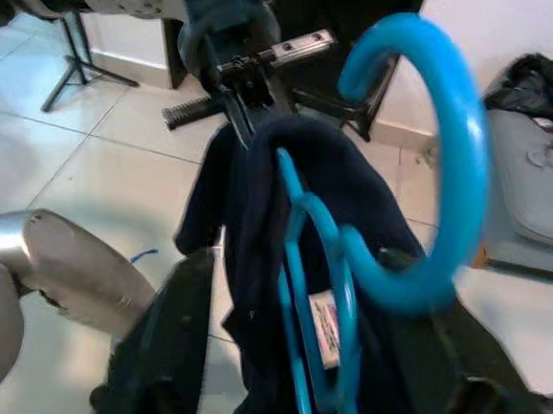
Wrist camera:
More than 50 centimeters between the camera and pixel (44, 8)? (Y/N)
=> N
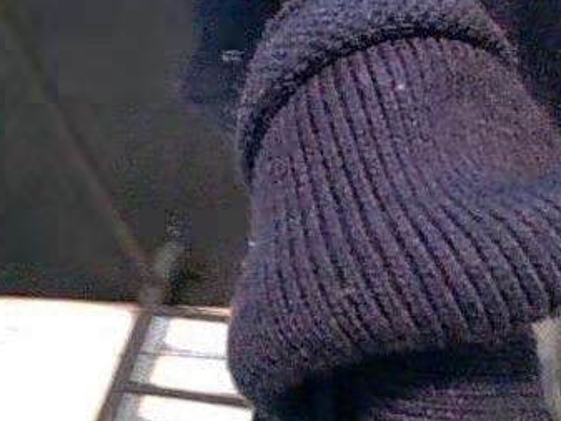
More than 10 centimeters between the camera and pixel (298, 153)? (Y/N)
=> N
